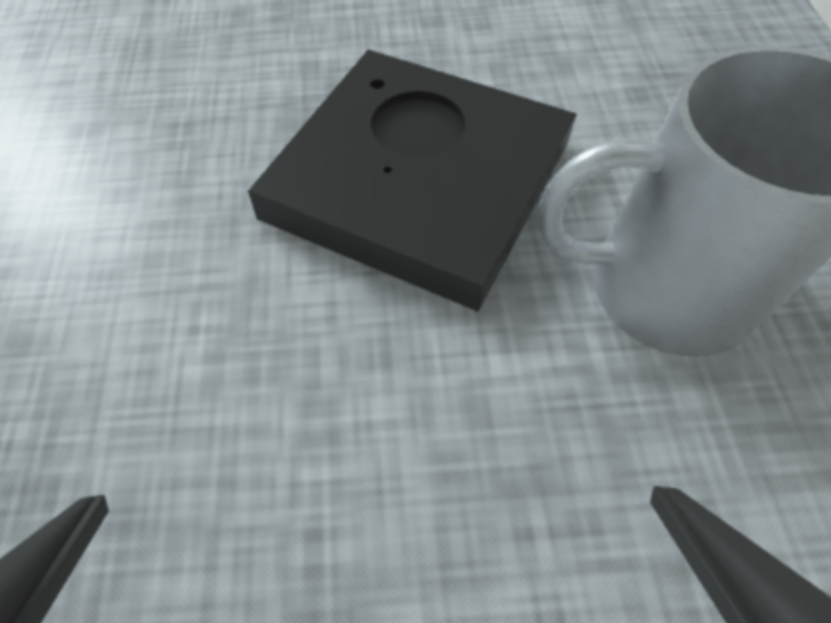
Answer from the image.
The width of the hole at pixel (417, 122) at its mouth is 0.050 m.
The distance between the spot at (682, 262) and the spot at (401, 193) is 0.129 m.
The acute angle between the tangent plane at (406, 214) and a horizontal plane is 0 deg.
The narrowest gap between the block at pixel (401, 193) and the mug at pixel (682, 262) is 0.017 m.
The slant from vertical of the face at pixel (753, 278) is 0 deg.
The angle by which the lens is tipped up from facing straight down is 32 deg.
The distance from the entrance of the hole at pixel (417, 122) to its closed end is 0.006 m.
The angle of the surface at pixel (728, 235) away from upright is 0 deg.
